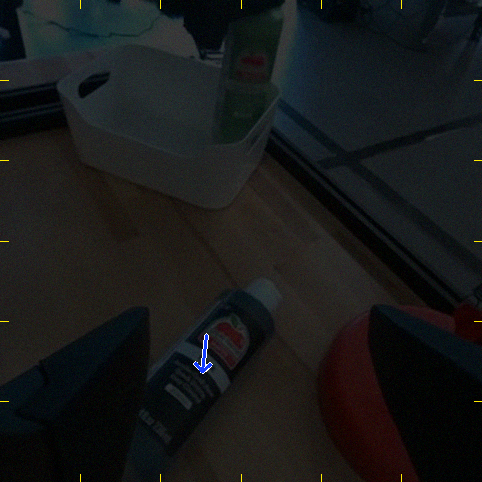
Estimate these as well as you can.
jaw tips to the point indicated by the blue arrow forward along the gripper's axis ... 14.1 cm
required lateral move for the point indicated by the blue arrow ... left
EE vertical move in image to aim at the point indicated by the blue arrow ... down
